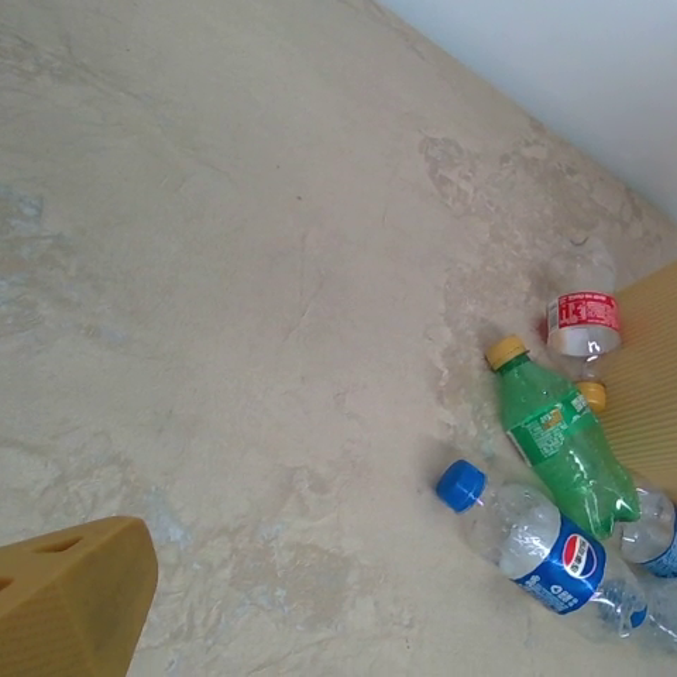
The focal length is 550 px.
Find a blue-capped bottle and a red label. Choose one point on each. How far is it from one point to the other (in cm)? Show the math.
Blue-capped bottle: at (515, 528), depth ≈ 34.7 cm
Red label: at (584, 306), depth ≈ 46.0 cm
Offset across the image ≈ 16.5 cm
Depth offset = 46.0 − 34.7 = 11.3 cm
Total distance = √(offset across the image² + depth offset²) = √(16.5² + 11.3²) = 20.0 cm
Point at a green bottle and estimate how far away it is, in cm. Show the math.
Pixel: (550, 422)
Edge pixels: (501, 342), (612, 527)
Span in the image = √((612 − 501)² + (527 − 342)²) = 216 px
Physical span ≈ 15.5 cm
Depth = focal length × physical span ÷ span in the image = 550 × 15.5 ÷ 216 = 39.5 cm
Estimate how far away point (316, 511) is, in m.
0.316
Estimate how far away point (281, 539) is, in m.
0.300
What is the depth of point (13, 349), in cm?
25.5
